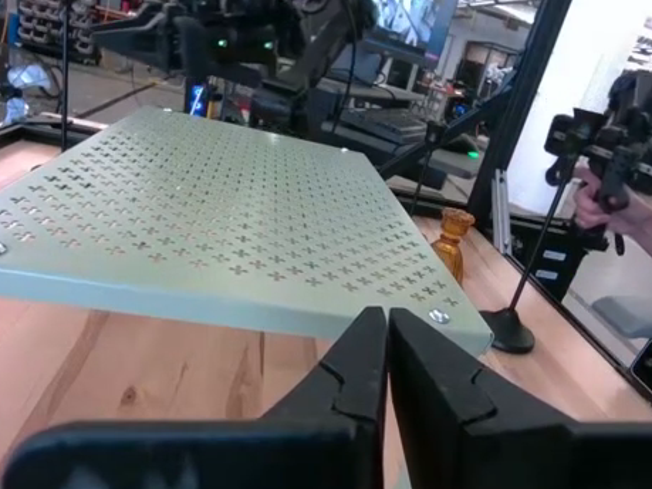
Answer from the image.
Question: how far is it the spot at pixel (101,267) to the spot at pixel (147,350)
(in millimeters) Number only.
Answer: 177

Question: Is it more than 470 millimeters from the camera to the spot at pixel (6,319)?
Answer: no

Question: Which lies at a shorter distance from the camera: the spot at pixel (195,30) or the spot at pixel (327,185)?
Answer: spot at pixel (327,185)

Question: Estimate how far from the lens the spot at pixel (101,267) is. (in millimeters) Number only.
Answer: 170

